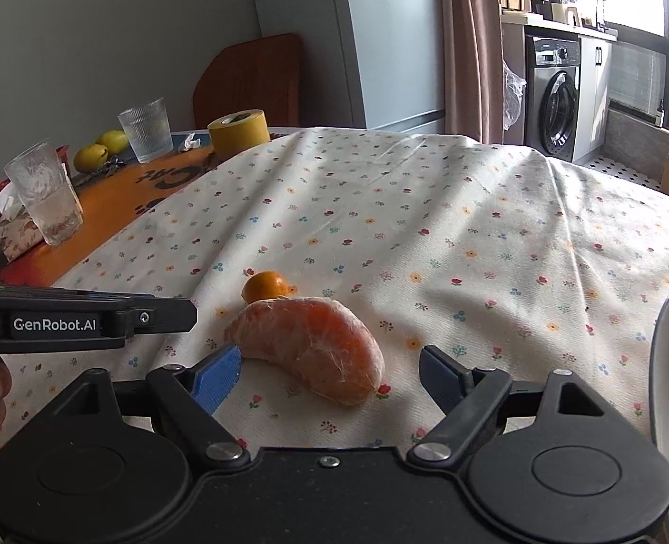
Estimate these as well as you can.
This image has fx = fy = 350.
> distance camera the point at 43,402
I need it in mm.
Approximately 170 millimeters.
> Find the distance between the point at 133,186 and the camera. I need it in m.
0.452 meters.
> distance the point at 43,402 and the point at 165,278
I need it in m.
Just about 0.138 meters.
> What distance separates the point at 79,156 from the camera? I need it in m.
Looks like 0.562 meters.
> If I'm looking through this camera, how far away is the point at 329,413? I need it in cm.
The point at 329,413 sits about 15.7 centimeters away.
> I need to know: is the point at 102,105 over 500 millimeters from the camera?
Yes
